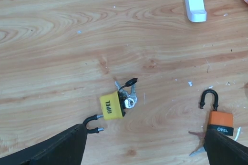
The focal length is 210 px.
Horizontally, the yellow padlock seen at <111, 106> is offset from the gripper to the left.
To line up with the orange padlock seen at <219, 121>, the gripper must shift right.
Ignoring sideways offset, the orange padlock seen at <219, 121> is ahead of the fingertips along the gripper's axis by 14.3 cm.
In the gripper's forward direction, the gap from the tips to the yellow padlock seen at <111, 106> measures 14.7 cm.
